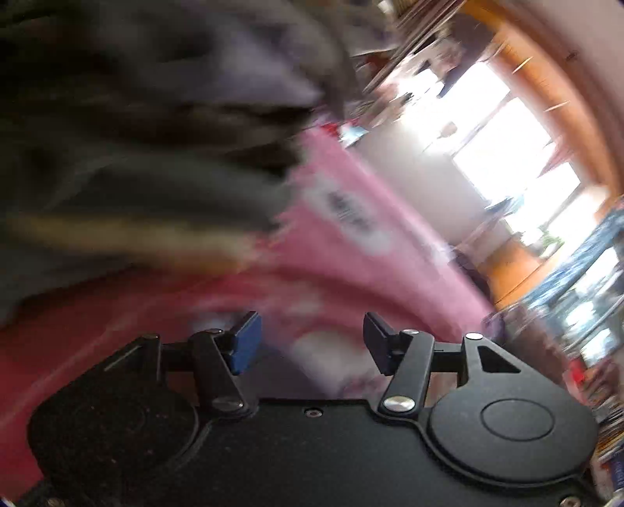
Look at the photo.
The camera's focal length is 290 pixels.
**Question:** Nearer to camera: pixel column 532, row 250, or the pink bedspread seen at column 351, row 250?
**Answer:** the pink bedspread seen at column 351, row 250

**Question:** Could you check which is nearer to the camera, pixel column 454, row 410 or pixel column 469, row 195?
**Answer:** pixel column 454, row 410

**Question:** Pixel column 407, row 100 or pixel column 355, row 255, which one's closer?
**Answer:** pixel column 355, row 255

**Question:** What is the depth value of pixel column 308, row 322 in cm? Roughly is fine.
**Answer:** about 27 cm

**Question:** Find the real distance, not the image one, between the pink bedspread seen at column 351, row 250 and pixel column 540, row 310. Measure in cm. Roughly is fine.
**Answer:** about 219 cm

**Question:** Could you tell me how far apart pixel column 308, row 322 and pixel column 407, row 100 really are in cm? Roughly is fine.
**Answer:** about 344 cm

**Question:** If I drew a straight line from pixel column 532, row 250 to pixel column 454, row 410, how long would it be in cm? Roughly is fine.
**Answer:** about 340 cm

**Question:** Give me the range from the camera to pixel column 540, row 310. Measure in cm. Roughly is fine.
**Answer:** about 172 cm

